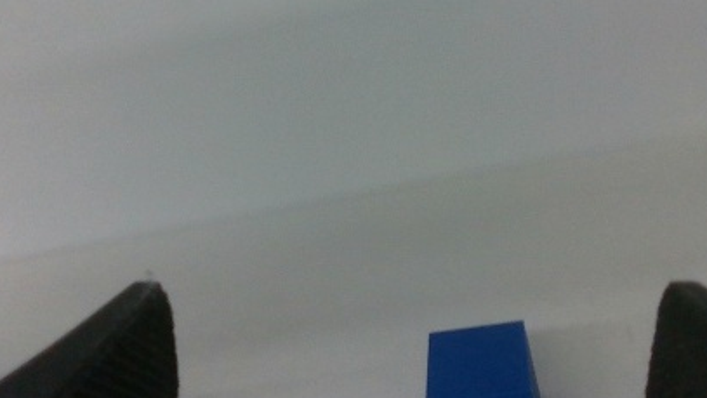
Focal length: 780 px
What is the separation between the fingertips and the blue cube? No need to be exact.
Answer: approx. 10 inches
